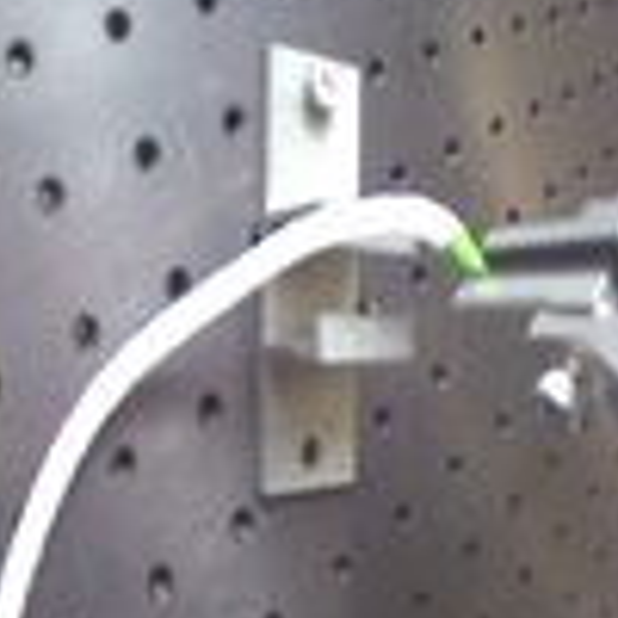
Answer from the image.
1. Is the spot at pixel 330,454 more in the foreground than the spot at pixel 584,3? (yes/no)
yes
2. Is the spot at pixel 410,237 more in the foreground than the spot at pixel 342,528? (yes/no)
yes
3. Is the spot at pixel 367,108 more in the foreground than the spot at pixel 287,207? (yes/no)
no
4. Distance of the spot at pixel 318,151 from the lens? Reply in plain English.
The camera is 17 cm from the spot at pixel 318,151.
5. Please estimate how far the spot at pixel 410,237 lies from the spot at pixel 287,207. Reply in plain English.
Best guess: 3 cm.
